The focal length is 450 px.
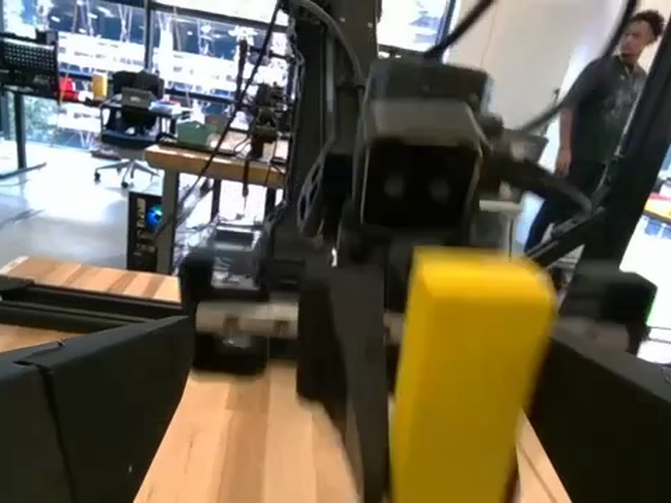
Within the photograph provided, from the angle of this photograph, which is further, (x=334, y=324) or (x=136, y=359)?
(x=334, y=324)

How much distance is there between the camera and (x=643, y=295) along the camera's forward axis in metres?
0.17

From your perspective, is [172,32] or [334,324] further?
[172,32]

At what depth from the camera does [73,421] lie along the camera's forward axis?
0.06m

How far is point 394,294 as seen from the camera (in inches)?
6.98

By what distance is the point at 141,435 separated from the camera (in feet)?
0.26

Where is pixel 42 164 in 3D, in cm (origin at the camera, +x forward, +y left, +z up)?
(399.2, 271.0, 80.9)

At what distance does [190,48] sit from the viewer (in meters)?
3.85

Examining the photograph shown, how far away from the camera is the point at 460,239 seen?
0.616 feet

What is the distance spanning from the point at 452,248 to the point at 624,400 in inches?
4.70

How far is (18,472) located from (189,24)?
443.7cm

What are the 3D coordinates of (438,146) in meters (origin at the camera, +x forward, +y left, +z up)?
(0.167, -0.037, 0.038)

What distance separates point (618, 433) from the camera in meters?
0.07

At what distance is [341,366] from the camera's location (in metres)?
0.14

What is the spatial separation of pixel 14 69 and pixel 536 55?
170.87 inches

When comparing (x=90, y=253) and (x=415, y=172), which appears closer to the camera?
(x=415, y=172)

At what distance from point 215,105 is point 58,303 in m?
3.77
